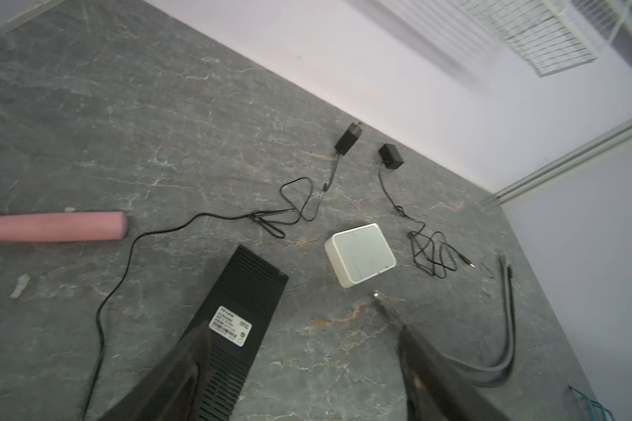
For an observer opposite the camera and looking at it, does the pink foam roll appear to the left of the plug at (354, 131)? -> No.
If the plug were put where the pink foam roll is and the pink foam roll where the plug is, would the pink foam roll be moving away from the camera? -> Yes.
Someone says the plug is farther from the camera than the pink foam roll. Are they right? -> Yes.
If the plug were exchanged with the pink foam roll, would the plug have to travel rightward in the camera's view? -> No.
